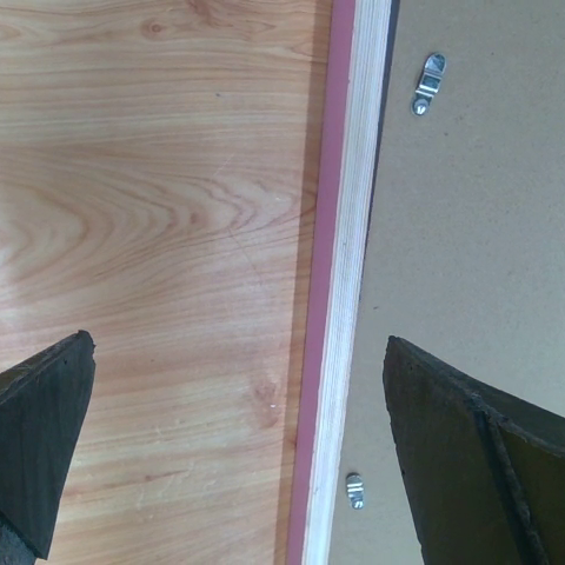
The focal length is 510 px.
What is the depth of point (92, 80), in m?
0.189
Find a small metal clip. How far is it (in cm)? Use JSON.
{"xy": [431, 77], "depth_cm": 22.4}
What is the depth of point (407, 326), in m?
0.254
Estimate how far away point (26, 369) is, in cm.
11.2
